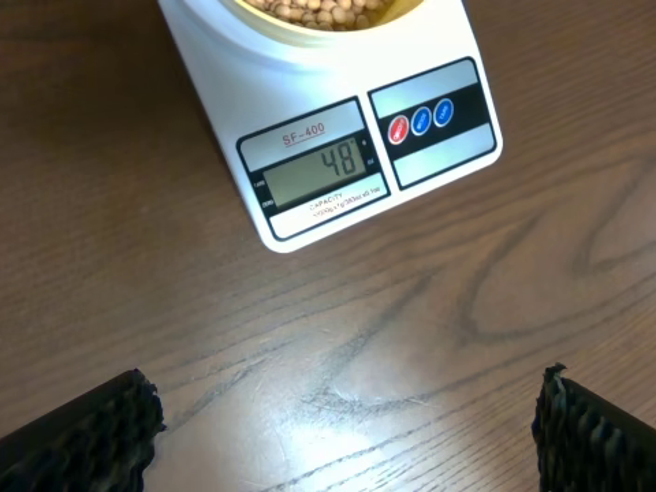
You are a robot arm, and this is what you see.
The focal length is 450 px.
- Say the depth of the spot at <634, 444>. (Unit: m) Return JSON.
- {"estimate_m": 0.070}
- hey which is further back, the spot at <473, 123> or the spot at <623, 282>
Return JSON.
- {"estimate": "spot at <623, 282>"}
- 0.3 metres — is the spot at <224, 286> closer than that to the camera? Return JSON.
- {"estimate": true}
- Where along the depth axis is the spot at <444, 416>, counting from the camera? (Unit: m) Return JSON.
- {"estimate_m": 0.268}
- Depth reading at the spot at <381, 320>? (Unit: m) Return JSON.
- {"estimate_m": 0.258}
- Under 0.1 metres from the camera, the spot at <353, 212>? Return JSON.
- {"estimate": false}
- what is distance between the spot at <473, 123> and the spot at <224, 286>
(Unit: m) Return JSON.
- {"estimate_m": 0.164}
